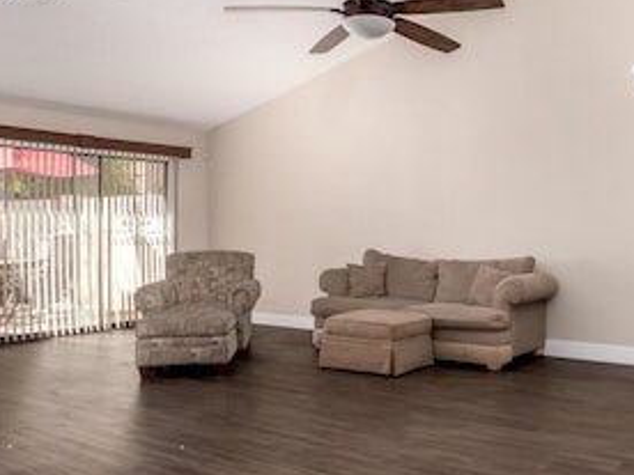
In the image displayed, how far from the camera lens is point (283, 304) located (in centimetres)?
834

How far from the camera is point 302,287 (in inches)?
321

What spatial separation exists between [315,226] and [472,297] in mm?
2413

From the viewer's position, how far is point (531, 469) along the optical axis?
3.25 metres

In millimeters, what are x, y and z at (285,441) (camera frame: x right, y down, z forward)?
(-140, 1055, 3840)

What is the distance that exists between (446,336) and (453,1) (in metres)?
2.66

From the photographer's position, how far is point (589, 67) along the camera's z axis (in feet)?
18.9

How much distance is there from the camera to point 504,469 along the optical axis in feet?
10.7

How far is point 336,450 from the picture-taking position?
3.65 metres

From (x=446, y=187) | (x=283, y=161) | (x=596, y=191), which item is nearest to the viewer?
(x=596, y=191)

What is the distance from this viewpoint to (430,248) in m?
7.01

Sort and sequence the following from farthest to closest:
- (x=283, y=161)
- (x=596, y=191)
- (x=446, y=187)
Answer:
(x=283, y=161), (x=446, y=187), (x=596, y=191)

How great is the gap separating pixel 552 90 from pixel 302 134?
3.01 m

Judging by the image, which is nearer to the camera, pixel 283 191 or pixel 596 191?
pixel 596 191

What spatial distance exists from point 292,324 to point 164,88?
2838mm

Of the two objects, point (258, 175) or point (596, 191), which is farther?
point (258, 175)

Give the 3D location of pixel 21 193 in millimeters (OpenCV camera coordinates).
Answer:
(-2788, -431, 7486)

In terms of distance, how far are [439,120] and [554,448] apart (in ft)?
13.0

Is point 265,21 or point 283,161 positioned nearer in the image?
point 265,21

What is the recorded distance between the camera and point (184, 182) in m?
8.95

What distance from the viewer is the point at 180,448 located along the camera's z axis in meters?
3.79

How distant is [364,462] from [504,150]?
3.75 metres

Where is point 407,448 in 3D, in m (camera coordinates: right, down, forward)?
(0.47, 1.06, 3.64)
